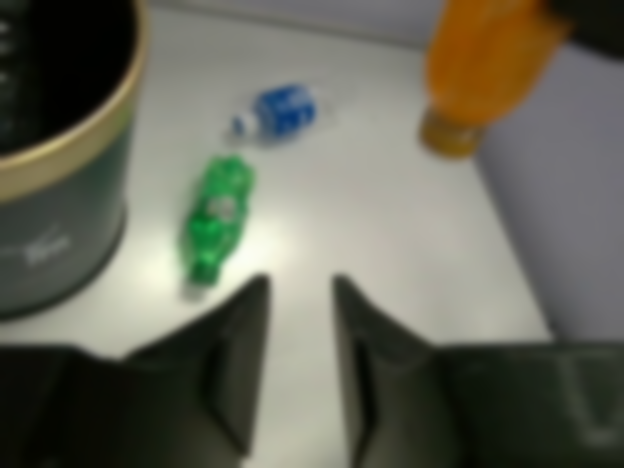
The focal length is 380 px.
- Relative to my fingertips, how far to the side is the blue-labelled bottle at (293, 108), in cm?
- 2.1 cm left.
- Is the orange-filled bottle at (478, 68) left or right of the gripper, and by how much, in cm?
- 8.9 cm right.
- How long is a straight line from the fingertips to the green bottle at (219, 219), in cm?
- 28.6 cm.
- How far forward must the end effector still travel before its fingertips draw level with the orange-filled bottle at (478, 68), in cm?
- 10.7 cm.
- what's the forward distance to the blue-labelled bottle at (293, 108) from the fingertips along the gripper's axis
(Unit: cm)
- 39.0 cm.
